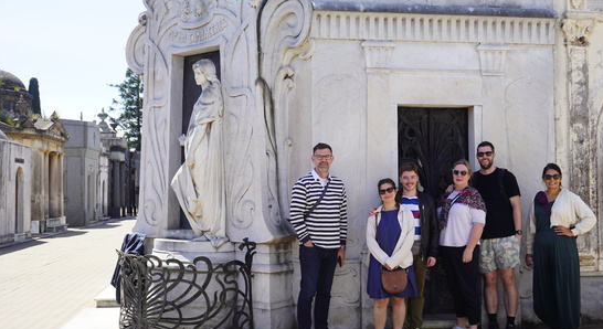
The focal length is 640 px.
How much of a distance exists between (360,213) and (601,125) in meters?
3.15

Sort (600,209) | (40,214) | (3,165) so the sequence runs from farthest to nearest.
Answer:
(40,214), (3,165), (600,209)

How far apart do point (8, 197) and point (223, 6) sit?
662 inches

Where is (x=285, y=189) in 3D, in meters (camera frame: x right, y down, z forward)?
(-0.17, 0.27, 6.98)

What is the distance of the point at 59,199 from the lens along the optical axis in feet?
93.0

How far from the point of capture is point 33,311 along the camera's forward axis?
9022mm

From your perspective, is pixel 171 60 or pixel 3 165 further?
pixel 3 165

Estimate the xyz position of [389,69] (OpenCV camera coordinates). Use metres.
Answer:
(0.97, -1.06, 7.08)

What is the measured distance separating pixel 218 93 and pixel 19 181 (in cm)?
1836

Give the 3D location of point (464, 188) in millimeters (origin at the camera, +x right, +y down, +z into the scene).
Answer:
(1686, 246, 6606)

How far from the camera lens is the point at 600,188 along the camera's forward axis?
7.49 metres

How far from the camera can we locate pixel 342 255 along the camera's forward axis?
6.55m

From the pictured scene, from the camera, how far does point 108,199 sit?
1546 inches

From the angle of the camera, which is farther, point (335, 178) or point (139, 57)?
point (139, 57)

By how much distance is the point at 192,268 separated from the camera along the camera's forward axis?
653cm

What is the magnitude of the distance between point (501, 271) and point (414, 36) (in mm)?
2730

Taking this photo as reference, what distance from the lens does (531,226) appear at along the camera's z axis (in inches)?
281

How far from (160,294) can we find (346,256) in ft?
6.47

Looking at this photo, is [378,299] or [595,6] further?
[595,6]

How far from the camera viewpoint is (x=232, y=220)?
6.91 metres

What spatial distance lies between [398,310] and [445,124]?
2307 mm

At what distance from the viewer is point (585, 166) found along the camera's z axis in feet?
24.5

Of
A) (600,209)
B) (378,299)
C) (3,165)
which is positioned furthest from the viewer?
(3,165)
